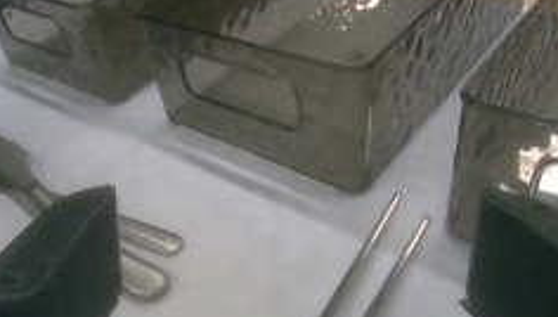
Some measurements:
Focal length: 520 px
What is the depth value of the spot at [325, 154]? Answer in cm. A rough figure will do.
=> 27 cm.
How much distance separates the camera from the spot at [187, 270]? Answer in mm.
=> 244 mm.
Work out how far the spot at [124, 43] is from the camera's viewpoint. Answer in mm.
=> 356 mm.
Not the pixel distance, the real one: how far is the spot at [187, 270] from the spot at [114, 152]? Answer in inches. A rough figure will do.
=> 5 in.
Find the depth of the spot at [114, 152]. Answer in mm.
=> 325 mm.
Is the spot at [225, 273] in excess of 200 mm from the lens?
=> Yes.
